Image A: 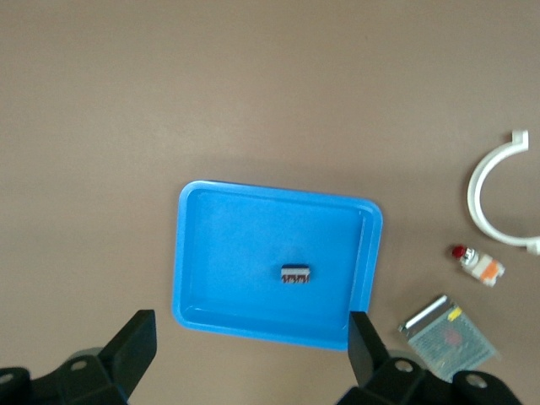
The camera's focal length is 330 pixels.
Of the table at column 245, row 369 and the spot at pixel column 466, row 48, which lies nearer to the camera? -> Looks like the spot at pixel column 466, row 48.
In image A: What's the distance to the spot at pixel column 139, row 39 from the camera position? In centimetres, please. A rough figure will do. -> Estimated at 53 cm.
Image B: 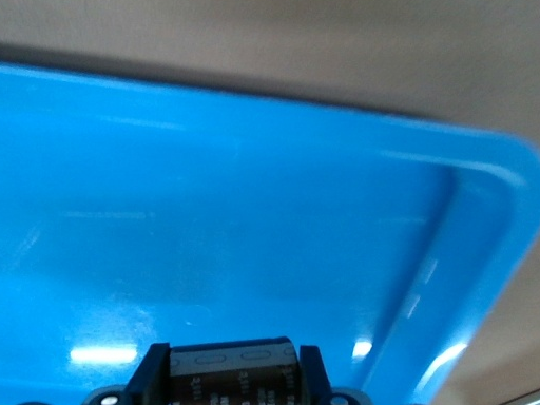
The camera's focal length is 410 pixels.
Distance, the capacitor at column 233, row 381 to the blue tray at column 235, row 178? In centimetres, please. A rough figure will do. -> ~9 cm
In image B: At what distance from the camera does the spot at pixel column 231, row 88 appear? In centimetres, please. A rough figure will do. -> Estimated at 16 cm.
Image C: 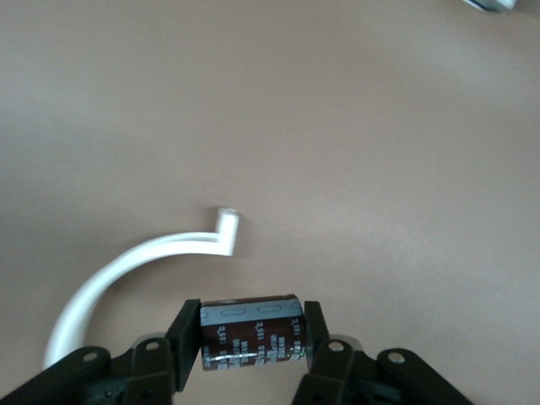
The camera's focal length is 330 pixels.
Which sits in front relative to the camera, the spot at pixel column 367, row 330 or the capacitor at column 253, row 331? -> I'd say the capacitor at column 253, row 331.
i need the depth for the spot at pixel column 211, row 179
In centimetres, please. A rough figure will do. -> 22 cm from the camera.
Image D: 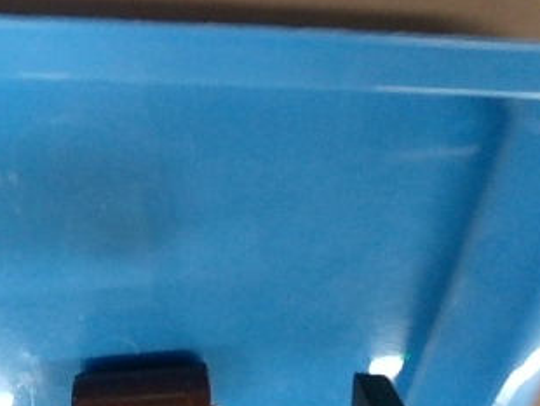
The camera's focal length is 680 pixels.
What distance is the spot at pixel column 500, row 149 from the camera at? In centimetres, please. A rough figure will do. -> It's about 21 cm away.
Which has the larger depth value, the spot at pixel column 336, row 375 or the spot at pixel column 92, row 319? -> That would be the spot at pixel column 336, row 375.
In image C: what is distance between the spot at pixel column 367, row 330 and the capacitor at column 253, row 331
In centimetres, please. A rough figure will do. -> Best guess: 13 cm.
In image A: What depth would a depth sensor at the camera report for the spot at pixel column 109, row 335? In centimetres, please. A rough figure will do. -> About 61 cm from the camera.
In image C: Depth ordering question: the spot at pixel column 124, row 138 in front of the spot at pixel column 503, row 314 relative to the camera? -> Yes
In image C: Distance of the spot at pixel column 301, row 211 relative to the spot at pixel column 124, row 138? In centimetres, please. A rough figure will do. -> About 13 cm.
